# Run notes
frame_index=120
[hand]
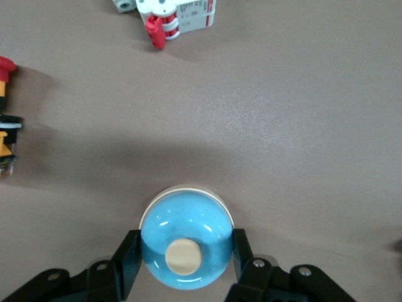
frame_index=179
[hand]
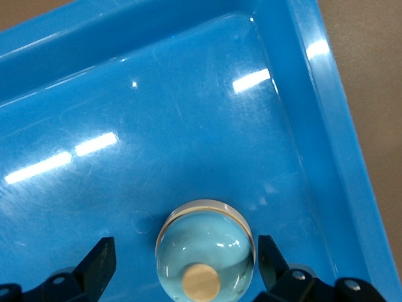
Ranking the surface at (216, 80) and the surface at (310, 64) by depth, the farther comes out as the surface at (216, 80).
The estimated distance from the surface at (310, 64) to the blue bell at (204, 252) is 111 mm.
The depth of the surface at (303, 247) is 161 mm.
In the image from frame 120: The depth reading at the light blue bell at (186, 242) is 130 mm.
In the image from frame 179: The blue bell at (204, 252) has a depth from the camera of 127 mm.
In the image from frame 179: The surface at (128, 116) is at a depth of 158 mm.
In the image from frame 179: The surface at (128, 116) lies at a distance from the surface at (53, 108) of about 51 mm.
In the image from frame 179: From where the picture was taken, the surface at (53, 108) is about 161 mm away.
